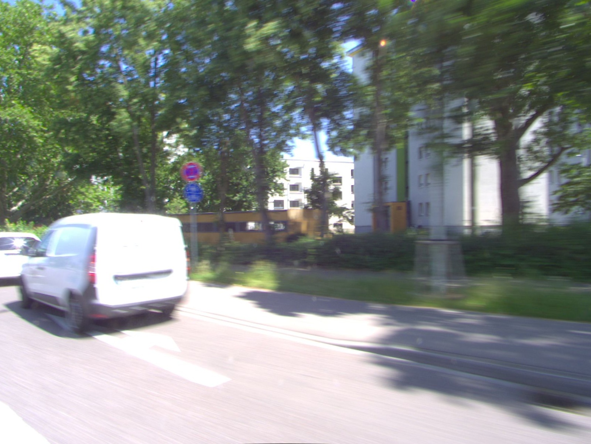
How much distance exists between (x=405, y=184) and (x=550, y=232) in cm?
3130

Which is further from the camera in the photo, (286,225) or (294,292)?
(286,225)

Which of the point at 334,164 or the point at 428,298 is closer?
the point at 428,298

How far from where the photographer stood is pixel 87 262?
509 centimetres

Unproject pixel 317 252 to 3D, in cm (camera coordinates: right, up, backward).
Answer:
(75, -100, -1250)

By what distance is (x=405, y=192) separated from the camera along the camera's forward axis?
40519mm

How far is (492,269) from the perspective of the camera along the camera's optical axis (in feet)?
32.5

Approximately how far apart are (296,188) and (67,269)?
65.1m

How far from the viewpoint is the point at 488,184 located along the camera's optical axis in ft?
99.2

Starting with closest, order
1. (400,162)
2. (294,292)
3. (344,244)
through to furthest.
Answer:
(294,292) → (344,244) → (400,162)

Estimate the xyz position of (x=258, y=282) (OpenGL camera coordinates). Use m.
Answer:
(-0.93, -1.47, -9.08)

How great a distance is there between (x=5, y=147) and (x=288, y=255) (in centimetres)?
2967

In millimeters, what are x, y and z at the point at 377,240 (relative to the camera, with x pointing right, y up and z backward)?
(2564, -563, -11485)

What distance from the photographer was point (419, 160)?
121ft

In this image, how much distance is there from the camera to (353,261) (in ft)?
38.6

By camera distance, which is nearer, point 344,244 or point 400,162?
point 344,244

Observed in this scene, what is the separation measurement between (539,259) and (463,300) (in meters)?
4.25

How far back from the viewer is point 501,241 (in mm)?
10208

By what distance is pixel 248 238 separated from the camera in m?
19.0

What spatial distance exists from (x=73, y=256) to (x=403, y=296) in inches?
231

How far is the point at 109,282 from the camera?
17.0ft

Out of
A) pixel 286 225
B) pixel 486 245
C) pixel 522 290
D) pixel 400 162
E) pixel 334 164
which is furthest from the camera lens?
pixel 334 164

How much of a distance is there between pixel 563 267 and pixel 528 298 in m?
4.01
